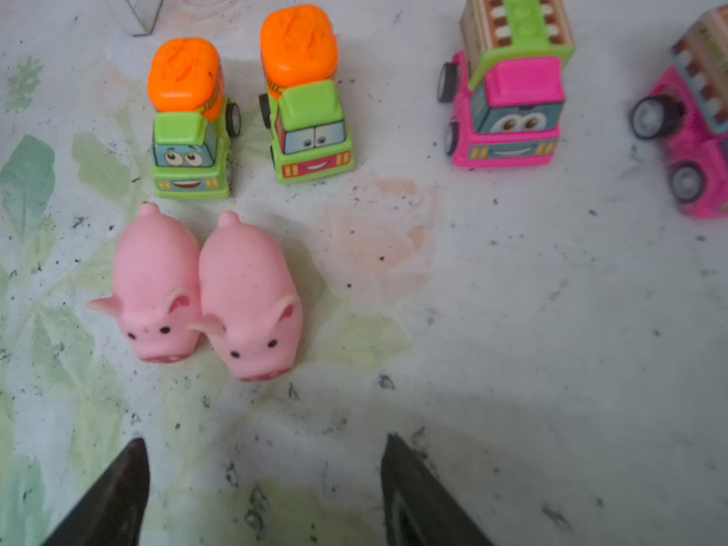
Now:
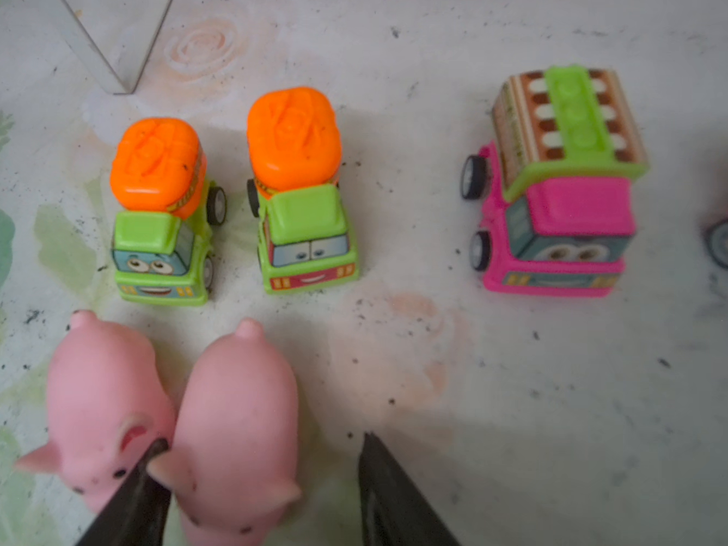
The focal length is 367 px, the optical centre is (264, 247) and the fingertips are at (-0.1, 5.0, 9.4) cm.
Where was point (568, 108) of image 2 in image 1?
[516, 7]
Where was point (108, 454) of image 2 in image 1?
[159, 313]
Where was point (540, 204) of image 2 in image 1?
[494, 84]
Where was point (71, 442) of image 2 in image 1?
[131, 299]
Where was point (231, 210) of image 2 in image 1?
[245, 125]
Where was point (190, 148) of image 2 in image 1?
[213, 60]
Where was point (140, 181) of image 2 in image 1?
[174, 86]
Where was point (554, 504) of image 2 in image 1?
[505, 317]
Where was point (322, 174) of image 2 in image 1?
[323, 71]
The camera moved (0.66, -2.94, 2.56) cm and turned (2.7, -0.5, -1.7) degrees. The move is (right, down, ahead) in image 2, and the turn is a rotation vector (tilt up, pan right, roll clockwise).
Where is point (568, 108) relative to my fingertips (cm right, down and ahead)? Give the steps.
Match in image 1: (516, 7)
Lens distortion: small, but non-square pixels can throw off triangulation
Depth ≈ 8.8 cm
Right of the camera = (x - centre x) × depth / focal length = (568 - 264) × 8.8 / 367 = 7.3 cm
Down from the camera = (y - centre y) × depth / focal length = (108 - 247) × 8.8 / 367 = -3.3 cm
Offset = (right, down, depth) - fingertips = (7.3, -3.3, 8.8) - (-0.1, 5.0, 9.4) = (7.4, -8.3, -0.6) cm
Between the fingers? no
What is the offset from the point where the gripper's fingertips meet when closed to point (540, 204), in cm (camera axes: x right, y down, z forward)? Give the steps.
Match in image 1: (494, 84)
Lens distortion: small, but non-square pixels can throw off triangulation
Depth ≈ 8.6 cm
Right of the camera = (x - centre x) × depth / focal length = (540 - 264) × 8.6 / 367 = 6.5 cm
Down from the camera = (y - centre y) × depth / focal length = (204 - 247) × 8.6 / 367 = -1.0 cm
Offset = (right, down, depth) - fingertips = (6.5, -1.0, 8.6) - (-0.1, 5.0, 9.4) = (6.6, -6.0, -0.8) cm
Between the fingers? no
